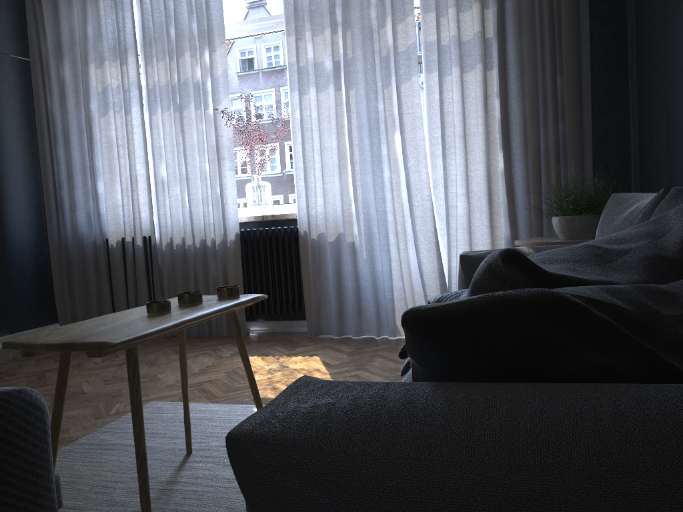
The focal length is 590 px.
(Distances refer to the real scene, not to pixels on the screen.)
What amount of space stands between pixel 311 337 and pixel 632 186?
219cm

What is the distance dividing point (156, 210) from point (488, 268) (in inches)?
147

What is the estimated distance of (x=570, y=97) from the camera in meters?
3.34

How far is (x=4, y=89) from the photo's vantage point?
4.43 meters

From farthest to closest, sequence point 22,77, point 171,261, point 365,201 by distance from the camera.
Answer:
point 22,77
point 171,261
point 365,201

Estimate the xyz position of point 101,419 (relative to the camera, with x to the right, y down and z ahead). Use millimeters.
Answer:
(-1000, 643, 2466)

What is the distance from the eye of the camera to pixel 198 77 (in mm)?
4026

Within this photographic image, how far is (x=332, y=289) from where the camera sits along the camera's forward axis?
12.6 feet

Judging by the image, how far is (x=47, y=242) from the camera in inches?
188

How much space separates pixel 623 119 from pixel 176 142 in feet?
9.41

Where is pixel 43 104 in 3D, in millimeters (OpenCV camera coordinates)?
(-2245, -1213, 4449)

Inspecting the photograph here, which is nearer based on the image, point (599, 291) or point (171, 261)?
point (599, 291)

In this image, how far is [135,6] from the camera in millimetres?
4581

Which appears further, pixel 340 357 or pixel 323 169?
pixel 323 169

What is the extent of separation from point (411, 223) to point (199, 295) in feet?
6.96

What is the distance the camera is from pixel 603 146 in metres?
3.51

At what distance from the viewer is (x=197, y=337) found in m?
4.21

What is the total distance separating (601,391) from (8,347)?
1.22m

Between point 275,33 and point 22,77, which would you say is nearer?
point 275,33

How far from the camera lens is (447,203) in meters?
3.59

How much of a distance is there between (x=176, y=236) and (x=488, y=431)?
3.93m

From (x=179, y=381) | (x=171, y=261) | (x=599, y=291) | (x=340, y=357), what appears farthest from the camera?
(x=171, y=261)

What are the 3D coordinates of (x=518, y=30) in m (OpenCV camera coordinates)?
(1.03, -1.37, 3.44)
